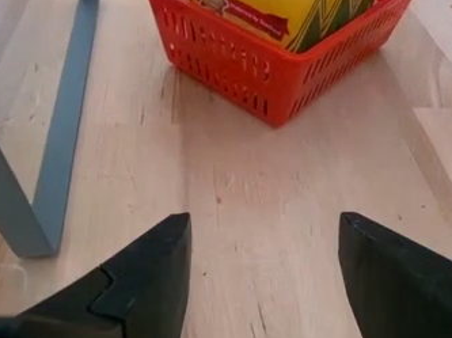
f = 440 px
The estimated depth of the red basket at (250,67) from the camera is 225 millimeters.
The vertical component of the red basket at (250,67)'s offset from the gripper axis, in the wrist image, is 23 millimeters up.
